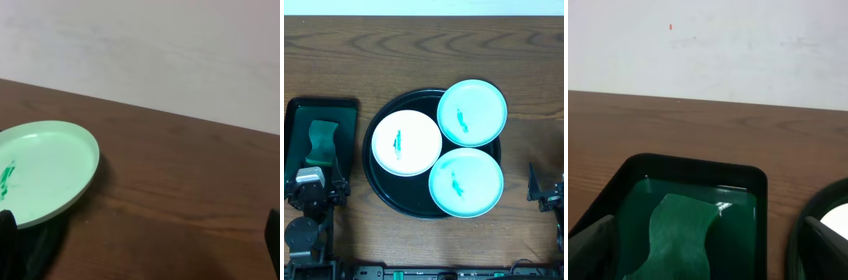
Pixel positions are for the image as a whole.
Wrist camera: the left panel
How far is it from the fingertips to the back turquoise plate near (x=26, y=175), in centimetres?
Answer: 27.0
